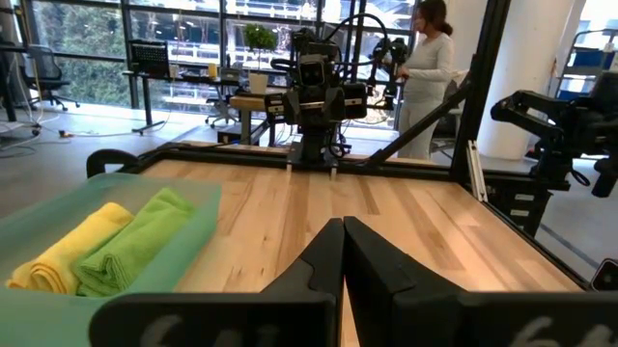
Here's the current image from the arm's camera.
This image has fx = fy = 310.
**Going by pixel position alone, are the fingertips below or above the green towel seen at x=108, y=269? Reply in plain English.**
In the photo, the fingertips are above the green towel seen at x=108, y=269.

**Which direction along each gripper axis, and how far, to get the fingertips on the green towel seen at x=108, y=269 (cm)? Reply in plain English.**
Along the gripper's own axes, the green towel seen at x=108, y=269 is offset from the fingertips by 20.8cm to the left, 13.2cm down and 15.4cm forward.

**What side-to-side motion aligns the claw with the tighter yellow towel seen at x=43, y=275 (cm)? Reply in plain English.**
The side-to-side move that centers the gripper on the tighter yellow towel seen at x=43, y=275 is 26.3cm to the left.

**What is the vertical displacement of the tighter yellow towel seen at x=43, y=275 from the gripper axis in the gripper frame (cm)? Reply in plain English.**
Seen from the wrist camera, the tighter yellow towel seen at x=43, y=275 sits off the gripper axis vertically, at 13.1cm down.

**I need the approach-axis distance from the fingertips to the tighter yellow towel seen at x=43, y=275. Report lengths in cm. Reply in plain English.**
The forward offset of the tighter yellow towel seen at x=43, y=275 from the gripper's fingertips along the approach axis is 14.5cm.

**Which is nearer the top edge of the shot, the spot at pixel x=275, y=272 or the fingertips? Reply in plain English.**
The fingertips are closer to the top edge than the spot at pixel x=275, y=272.

